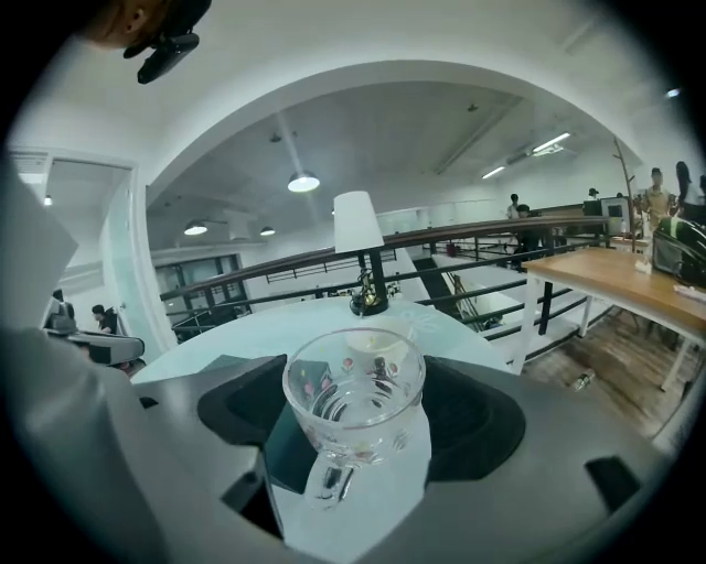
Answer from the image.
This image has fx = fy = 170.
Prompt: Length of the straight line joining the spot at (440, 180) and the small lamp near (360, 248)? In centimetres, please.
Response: 628.6 cm

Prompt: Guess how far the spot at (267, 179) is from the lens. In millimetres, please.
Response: 3700 mm

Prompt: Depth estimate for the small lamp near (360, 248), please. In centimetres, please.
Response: 47.3 cm

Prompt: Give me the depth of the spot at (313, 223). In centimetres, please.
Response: 587.5 cm

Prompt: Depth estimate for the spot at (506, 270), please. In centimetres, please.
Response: 250.0 cm

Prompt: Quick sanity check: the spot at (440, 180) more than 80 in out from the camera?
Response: yes

